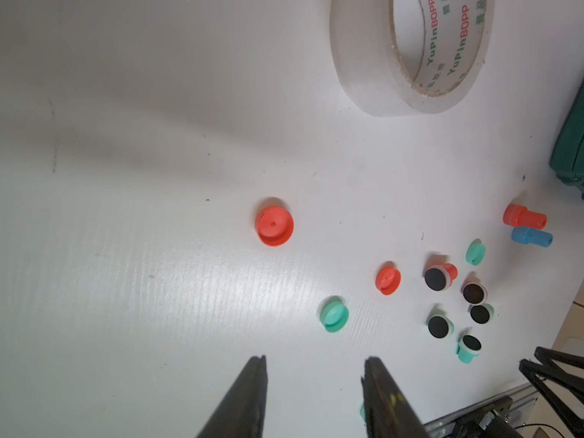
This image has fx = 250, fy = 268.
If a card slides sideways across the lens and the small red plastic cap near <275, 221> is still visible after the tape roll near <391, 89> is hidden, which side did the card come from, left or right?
right
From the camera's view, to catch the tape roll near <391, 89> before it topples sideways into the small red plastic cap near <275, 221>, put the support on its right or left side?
left
